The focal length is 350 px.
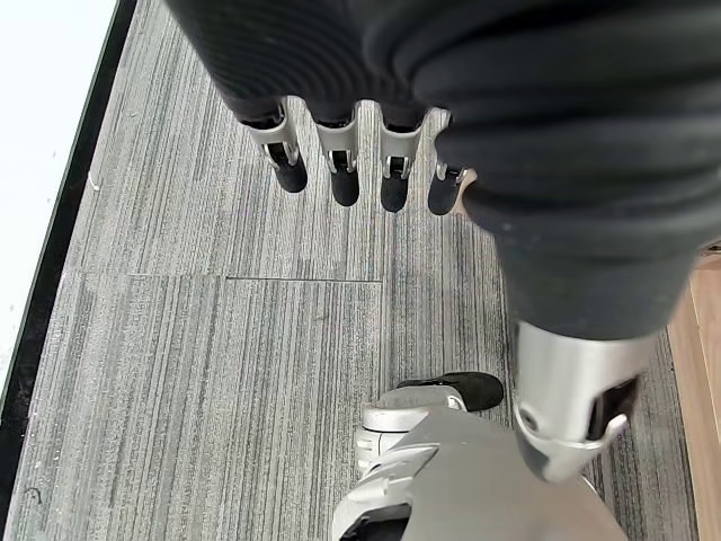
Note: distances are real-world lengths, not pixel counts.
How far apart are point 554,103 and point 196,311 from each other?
71.4 centimetres

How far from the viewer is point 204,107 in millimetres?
793

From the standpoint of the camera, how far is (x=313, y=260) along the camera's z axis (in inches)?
27.02

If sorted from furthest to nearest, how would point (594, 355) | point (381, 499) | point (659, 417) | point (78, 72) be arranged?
point (78, 72) > point (659, 417) > point (381, 499) > point (594, 355)

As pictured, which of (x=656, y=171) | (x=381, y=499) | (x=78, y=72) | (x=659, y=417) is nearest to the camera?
(x=656, y=171)

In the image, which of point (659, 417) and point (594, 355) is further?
point (659, 417)

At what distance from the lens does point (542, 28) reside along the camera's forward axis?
0.146ft

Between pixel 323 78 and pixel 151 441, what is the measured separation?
71.2cm

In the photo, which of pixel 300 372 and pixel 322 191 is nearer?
pixel 300 372

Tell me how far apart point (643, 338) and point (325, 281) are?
2.050ft

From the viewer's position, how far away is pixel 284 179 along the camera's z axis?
0.609 ft

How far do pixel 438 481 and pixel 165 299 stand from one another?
2.171 ft

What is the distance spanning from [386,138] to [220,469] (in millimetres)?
634

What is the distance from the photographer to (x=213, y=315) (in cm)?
66.6

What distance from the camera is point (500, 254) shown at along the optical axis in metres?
0.07

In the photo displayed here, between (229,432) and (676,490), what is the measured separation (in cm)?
74.3

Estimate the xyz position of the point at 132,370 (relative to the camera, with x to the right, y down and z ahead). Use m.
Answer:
(-0.426, 0.145, 0.644)

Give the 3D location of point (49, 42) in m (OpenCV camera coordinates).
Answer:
(-0.623, -0.486, 0.682)

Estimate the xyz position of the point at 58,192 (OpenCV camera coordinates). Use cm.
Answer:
(-62.6, -19.9, 71.7)

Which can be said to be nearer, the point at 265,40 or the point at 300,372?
the point at 265,40

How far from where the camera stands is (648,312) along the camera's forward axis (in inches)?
2.38

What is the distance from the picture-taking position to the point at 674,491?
0.56 metres

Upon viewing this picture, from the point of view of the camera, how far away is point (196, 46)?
7.6 cm
